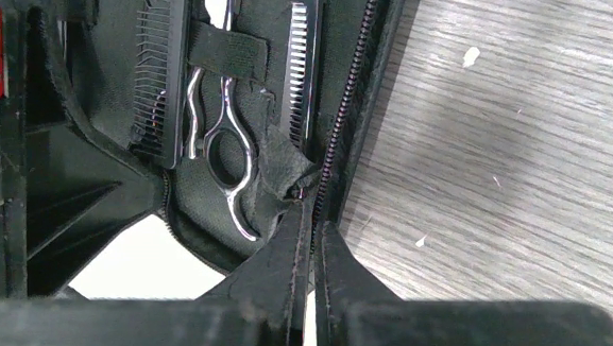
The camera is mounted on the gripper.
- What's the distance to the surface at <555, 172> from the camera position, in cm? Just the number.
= 12.9
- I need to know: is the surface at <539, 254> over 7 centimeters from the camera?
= yes
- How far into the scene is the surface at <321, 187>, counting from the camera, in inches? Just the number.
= 6.0
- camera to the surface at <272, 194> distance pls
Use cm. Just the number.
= 16.4
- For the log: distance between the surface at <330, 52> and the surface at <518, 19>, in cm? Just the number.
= 5.6
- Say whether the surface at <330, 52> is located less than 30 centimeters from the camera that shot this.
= yes
